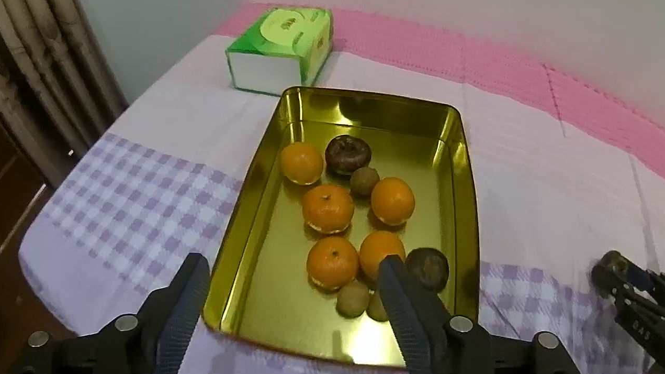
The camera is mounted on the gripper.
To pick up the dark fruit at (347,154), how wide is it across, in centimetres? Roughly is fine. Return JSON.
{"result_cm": 4}
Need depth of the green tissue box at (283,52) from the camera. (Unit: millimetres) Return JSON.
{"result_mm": 336}
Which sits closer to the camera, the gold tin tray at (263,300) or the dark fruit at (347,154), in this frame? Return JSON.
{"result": "gold tin tray"}
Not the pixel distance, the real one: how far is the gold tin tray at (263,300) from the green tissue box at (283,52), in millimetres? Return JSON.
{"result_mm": 252}
